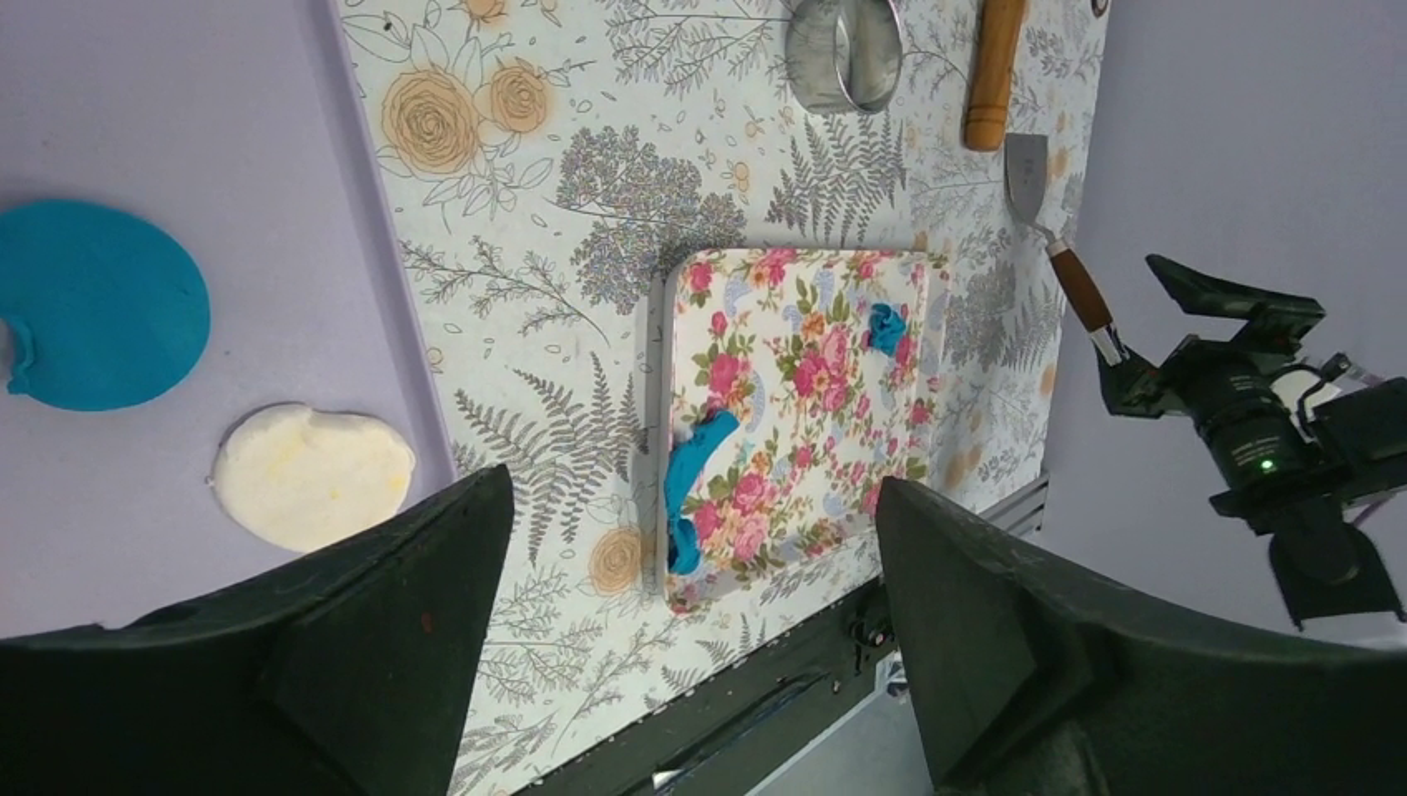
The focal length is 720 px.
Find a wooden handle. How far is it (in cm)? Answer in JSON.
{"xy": [1092, 310], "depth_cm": 64.4}
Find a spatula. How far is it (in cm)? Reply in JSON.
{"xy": [1027, 145], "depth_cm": 65.0}
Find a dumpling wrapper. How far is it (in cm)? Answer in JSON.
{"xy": [309, 480], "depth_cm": 26.6}
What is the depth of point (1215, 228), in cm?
71.1
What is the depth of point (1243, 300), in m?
0.539
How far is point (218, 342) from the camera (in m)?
0.241
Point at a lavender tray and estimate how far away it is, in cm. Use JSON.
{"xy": [183, 116], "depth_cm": 22.2}
